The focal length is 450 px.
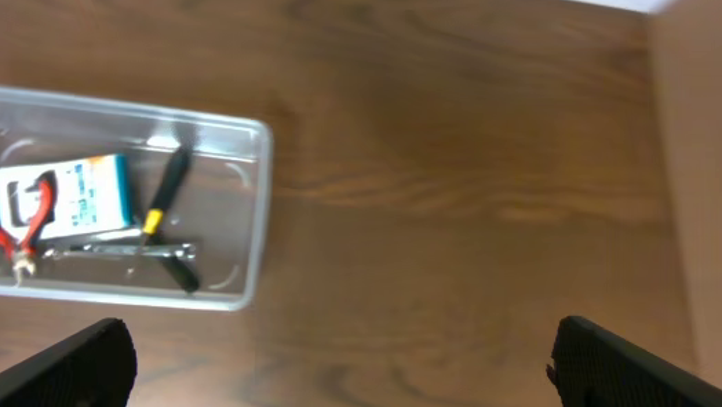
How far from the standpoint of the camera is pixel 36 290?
38.3cm

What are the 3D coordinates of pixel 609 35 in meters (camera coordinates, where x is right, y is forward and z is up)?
(0.376, 0.689, 0.256)

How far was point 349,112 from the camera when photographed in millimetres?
570

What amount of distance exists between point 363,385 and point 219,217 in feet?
0.81

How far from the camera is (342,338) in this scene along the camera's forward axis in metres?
0.51

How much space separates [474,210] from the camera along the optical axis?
22.73 inches

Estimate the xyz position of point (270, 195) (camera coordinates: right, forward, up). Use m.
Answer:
(-0.108, 0.526, 0.010)

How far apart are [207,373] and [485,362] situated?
316 mm

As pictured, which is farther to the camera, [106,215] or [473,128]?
[473,128]

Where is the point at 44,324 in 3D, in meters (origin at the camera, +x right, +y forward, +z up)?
(-0.328, 0.445, -0.126)

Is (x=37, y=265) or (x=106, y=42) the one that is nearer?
(x=37, y=265)

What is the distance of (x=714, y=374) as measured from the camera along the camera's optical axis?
58.1 centimetres

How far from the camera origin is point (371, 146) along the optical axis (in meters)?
0.57

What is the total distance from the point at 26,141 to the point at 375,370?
0.47 meters

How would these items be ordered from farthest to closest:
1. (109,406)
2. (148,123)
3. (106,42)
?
(106,42), (148,123), (109,406)

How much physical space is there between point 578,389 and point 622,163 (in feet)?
2.11

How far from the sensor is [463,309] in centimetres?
54.6

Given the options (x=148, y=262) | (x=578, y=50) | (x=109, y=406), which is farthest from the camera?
(x=578, y=50)

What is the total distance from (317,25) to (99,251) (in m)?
0.39

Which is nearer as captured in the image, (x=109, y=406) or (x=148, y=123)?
(x=109, y=406)

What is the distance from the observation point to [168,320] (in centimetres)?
47.2

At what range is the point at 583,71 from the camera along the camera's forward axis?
663 millimetres

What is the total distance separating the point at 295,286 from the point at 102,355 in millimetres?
433
